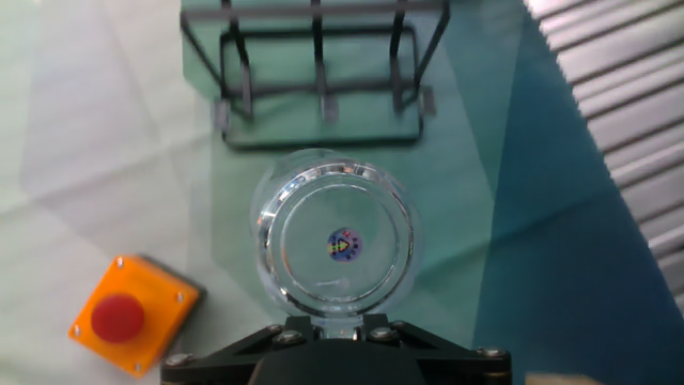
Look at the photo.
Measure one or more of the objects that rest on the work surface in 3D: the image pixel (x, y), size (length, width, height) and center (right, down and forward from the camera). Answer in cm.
1. orange emergency stop button: [135, 312], [8.3, 7.6, 8.6], [-17.2, 10.2, 42.2] cm

